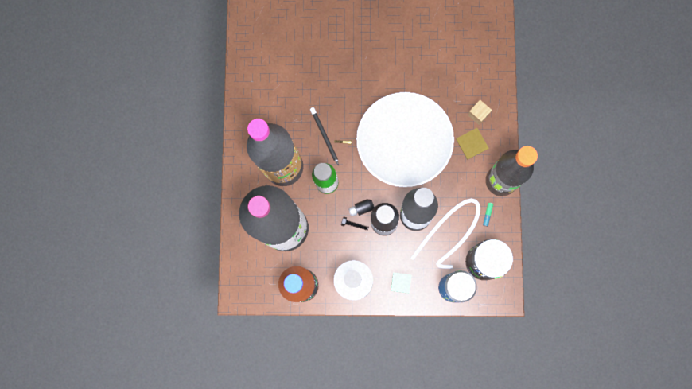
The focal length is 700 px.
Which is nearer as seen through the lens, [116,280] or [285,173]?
[285,173]

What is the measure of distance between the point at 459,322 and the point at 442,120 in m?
0.870

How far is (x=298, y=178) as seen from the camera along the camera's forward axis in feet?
4.381

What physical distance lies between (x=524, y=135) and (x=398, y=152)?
868 mm

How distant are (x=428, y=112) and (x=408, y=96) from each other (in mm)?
49

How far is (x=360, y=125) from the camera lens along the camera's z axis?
131.0 centimetres

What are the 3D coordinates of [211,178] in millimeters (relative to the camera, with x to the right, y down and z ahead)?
(-405, -48, 2103)

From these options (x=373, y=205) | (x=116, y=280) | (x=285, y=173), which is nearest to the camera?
(x=285, y=173)

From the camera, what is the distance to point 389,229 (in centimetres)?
122.8

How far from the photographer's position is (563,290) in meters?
2.010

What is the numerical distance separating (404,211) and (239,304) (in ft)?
1.210

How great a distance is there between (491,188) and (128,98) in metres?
1.301

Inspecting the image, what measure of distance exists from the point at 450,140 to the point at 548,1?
1060 mm

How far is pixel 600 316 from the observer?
6.546 feet

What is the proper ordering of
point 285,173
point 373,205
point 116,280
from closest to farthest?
point 285,173 → point 373,205 → point 116,280

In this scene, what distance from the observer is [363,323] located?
2020 mm

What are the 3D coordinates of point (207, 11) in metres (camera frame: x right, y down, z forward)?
(-0.431, -0.571, 2.184)

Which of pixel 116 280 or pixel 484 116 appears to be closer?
pixel 484 116

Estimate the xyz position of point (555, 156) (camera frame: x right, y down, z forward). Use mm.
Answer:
(619, -113, 2070)

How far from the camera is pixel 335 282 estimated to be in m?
1.204

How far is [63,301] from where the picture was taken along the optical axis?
206.6 centimetres

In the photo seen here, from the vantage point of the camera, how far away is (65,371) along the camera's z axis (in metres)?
2.035
